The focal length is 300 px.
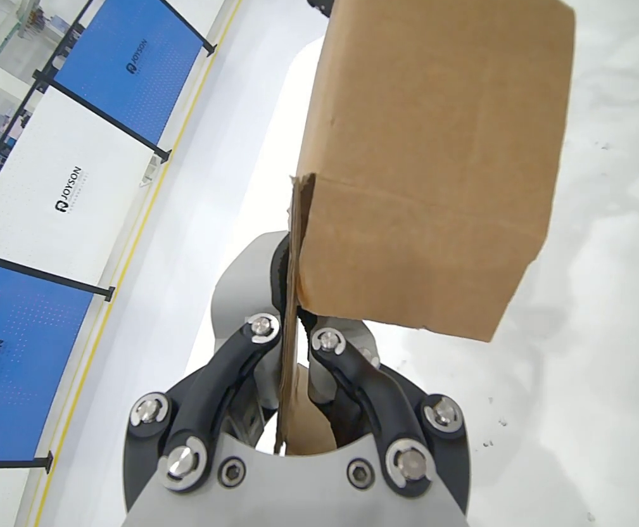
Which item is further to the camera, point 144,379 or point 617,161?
point 144,379

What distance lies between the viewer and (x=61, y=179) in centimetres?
203.6

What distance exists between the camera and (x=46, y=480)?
189.6cm

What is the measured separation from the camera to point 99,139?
2.23 meters

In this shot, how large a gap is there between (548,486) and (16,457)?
306.2 cm

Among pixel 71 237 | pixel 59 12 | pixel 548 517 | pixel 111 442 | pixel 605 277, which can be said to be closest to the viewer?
pixel 548 517

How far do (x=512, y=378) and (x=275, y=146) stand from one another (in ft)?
1.66

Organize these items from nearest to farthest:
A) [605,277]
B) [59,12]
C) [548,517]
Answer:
1. [548,517]
2. [605,277]
3. [59,12]

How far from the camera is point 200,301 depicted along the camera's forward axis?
1604mm

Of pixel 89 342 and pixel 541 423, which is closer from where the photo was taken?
pixel 541 423

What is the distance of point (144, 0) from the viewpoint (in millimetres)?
2437

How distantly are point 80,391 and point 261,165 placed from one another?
249.6 centimetres

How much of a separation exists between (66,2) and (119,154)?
3945 mm

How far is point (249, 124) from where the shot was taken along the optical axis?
1983 millimetres

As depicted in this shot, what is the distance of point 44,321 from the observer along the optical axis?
77.59 inches

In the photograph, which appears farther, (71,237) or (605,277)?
(71,237)

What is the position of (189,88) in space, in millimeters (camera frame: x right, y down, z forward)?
(-1261, -1712, 2796)

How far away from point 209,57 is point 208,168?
1.71m

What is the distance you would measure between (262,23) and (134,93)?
126.7 centimetres

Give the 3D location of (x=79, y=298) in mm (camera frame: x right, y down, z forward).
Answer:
(-1839, 272, 2135)

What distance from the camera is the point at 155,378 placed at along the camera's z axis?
1.59 metres

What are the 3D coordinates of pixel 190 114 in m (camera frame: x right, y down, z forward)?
(-1.209, -1.410, 2.724)

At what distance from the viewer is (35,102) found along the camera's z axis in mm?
1941
